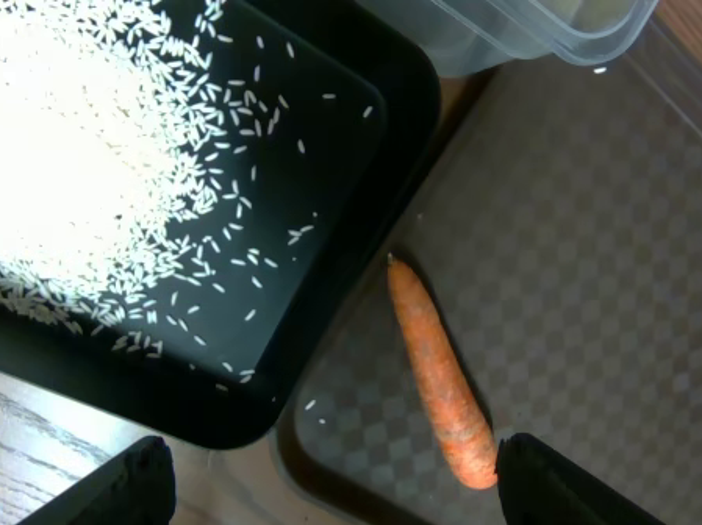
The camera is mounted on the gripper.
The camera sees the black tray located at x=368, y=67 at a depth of 9 inches.
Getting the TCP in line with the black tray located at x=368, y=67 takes 1 inch to the right and 2 inches up.
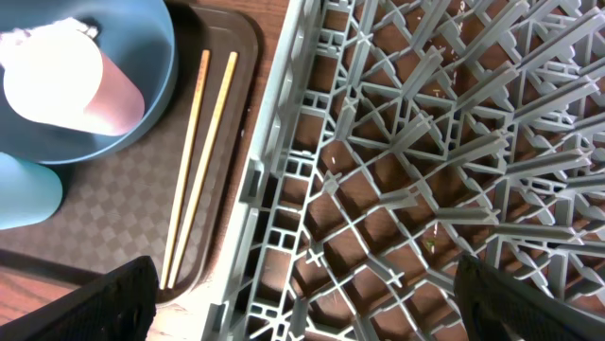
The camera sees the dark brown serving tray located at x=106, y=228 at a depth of 12 inches.
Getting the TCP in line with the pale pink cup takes 7 inches to the left and 1 inch up.
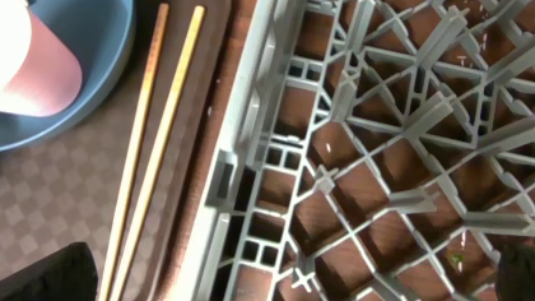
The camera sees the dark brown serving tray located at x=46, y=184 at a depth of 12 inches.
